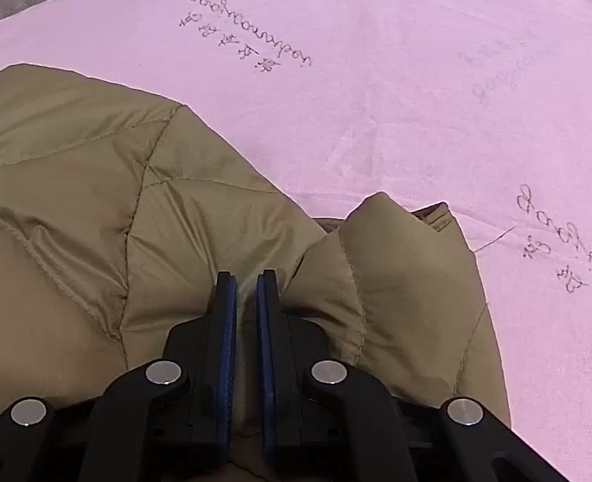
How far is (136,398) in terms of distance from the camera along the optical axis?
69 mm

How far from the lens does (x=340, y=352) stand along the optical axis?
99 millimetres

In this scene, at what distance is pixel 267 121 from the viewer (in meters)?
0.201

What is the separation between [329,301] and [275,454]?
0.145 ft

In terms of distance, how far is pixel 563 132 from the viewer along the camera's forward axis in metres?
0.180

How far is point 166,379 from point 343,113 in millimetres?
156

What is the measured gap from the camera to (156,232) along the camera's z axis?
0.116 metres

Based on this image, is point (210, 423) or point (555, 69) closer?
point (210, 423)

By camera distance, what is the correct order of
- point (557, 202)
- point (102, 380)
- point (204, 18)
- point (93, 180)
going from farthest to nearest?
point (204, 18) → point (557, 202) → point (93, 180) → point (102, 380)

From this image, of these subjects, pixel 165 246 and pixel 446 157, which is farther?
pixel 446 157

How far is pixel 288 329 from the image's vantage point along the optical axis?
96 millimetres

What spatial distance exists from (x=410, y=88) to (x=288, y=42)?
7.6cm

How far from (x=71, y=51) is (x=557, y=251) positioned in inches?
12.31

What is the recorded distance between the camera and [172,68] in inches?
8.98

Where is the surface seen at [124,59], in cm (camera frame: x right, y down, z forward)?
(-10.6, -11.1, 23.7)

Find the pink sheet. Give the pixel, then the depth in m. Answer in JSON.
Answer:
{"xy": [531, 131], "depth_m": 0.181}

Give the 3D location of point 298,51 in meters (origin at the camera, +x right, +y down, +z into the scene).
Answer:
(0.003, -0.103, 0.224)

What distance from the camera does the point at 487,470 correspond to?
58 mm
